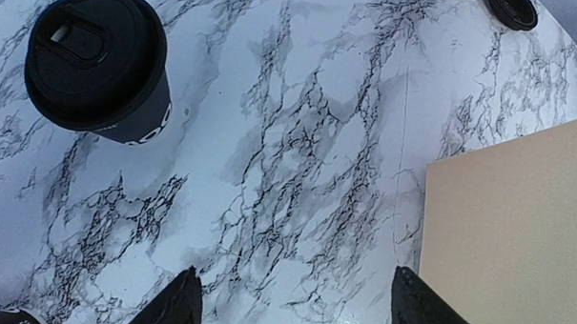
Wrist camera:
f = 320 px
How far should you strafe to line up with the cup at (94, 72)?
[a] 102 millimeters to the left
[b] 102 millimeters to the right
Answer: [a] 102 millimeters to the left
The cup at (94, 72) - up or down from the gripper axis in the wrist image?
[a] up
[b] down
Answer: [a] up
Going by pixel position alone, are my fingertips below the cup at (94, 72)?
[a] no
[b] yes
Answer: [b] yes
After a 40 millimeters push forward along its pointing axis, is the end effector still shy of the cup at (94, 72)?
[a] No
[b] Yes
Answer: [b] Yes
